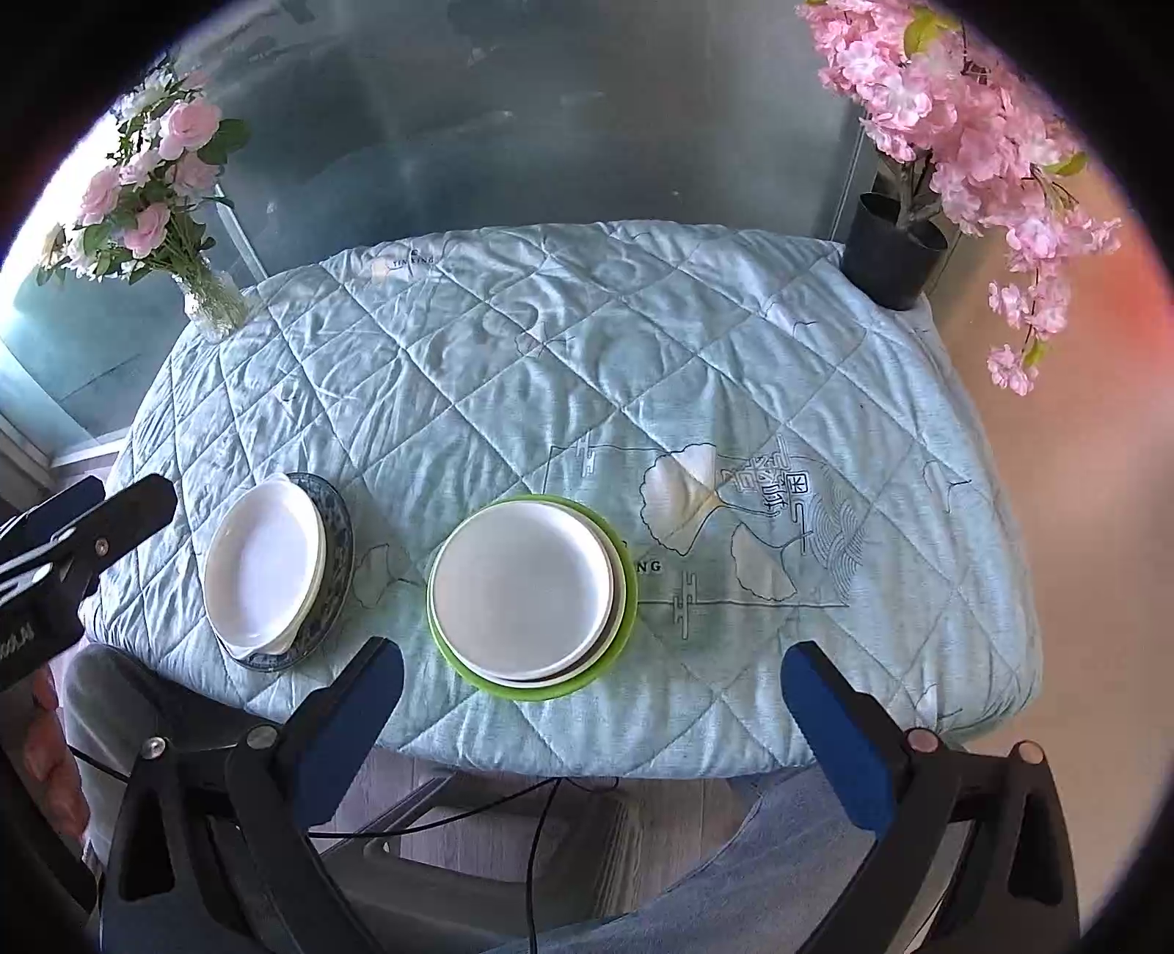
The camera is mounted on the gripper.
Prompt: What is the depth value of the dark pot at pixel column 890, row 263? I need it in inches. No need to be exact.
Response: 15 in.

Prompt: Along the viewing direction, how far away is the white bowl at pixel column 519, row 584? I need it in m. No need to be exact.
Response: Roughly 0.25 m from the viewpoint.

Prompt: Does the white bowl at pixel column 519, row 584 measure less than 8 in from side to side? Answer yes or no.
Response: Yes.

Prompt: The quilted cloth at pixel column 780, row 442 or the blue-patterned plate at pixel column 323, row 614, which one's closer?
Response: That's the blue-patterned plate.

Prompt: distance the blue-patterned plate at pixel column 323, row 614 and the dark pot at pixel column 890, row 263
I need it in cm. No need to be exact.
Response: Just about 68 cm.

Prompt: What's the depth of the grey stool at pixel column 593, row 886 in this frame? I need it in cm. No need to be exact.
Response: The camera is 32 cm from the grey stool at pixel column 593, row 886.

